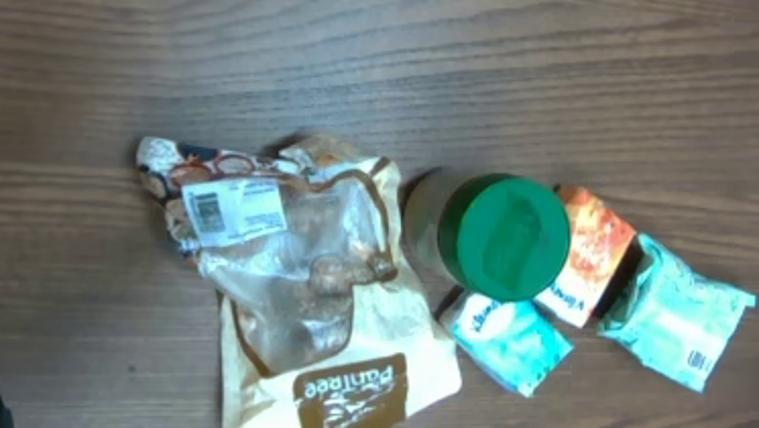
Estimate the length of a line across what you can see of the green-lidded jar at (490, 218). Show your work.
Actual size ≈ 6.0 cm
Opposite edges: (467, 287), (505, 175)
Size in pixels = √((505 − 467)² + (287 − 175)²) = 118 px
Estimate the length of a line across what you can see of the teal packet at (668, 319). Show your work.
Actual size ≈ 7.0 cm
Opposite edges: (643, 365), (694, 274)
Size in pixels = √((694 − 643)² + (365 − 274)²) = 104 px
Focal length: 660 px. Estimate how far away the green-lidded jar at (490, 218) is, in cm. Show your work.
Distance from the camera = focal length × actual size / size in pixels = 660 × 6.0 / 118 = 33.6 cm
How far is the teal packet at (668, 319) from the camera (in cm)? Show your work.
Distance from the camera = focal length × actual size / size in pixels = 660 × 7.0 / 104 = 44.4 cm
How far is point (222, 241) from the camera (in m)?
0.356
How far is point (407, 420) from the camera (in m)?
0.428
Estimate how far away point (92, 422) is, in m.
0.380
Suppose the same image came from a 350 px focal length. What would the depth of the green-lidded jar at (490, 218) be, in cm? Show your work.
Distance from the camera = focal length × actual size / size in pixels = 350 × 6.0 / 118 = 17.8 cm
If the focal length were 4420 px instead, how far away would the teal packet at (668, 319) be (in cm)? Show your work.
Distance from the camera = focal length × actual size / size in pixels = 4420 × 7.0 / 104 = 297.5 cm
